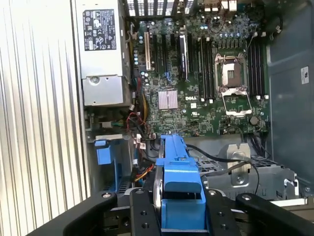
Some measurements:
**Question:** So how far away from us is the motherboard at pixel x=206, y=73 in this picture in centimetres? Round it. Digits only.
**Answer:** 46

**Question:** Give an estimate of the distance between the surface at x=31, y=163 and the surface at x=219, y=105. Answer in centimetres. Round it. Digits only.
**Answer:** 49

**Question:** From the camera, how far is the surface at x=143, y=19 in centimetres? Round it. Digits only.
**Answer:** 46

